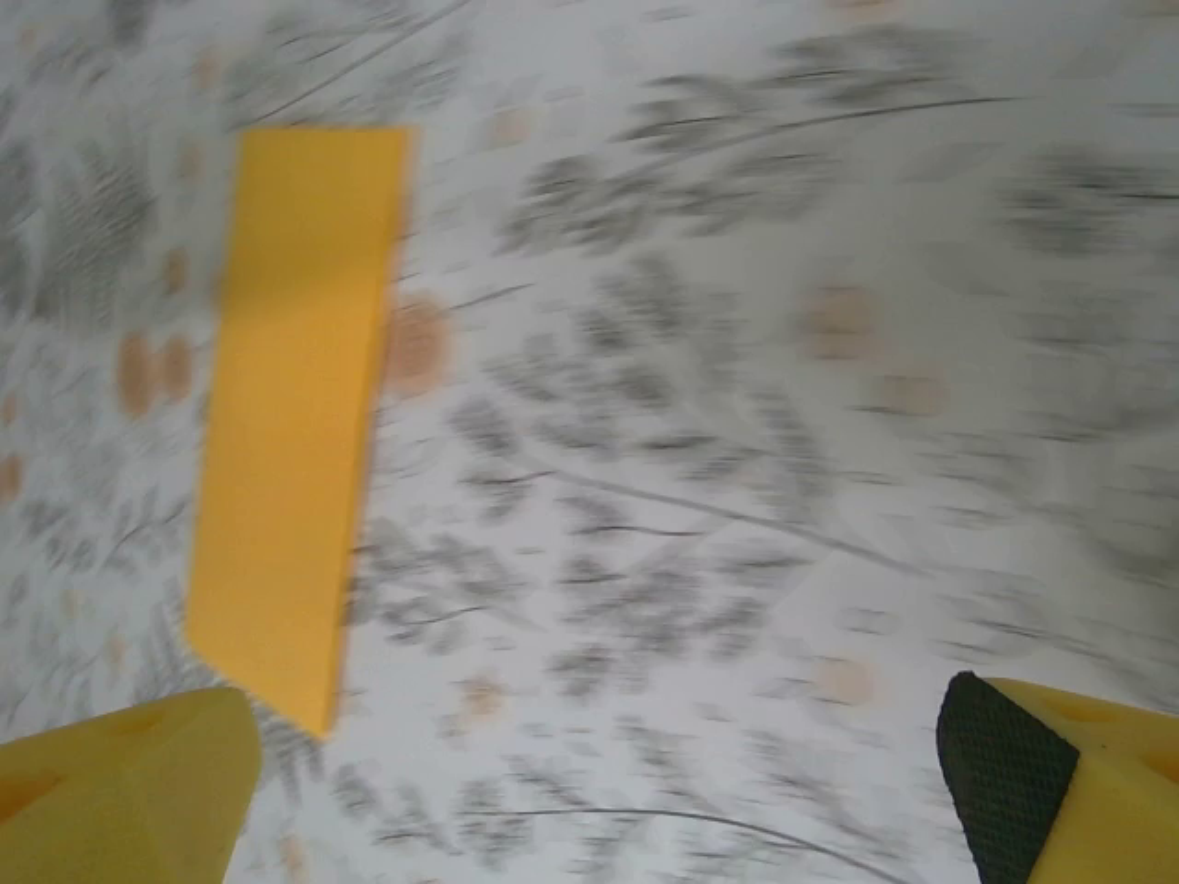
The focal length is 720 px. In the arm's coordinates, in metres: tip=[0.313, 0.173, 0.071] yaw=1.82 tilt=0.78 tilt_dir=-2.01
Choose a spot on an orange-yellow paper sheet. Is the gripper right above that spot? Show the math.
Orange-yellow paper sheet: pixel (321, 192)
Where the gripper would land: (785, 625)
Error right in the image ~ -0.149 m
Error up in the image ~ 0.119 m
Image right, in the arm's axes = (cos(yaw), sin(yaw)) = (cos(1.82), sin(1.82)) = (-0.247, 0.969)
Image up, in the arm's axes = (-sin(yaw), cos(yaw)) = (-0.969, -0.247)
Move = error right * image right + error up * image up = -0.149 * (-0.247, 0.969) + 0.119 * (-0.969, -0.247) = (-0.079, -0.174) m
Target = tip + move = (0.313, 0.173) + (-0.079, -0.174) = (0.234, -0.001) m
Distance to move = sqrt((-0.079)**2 + (-0.174)**2) = 0.191 m
Lined up (within 0.02 m)? 0.191 >= 0.02, so no
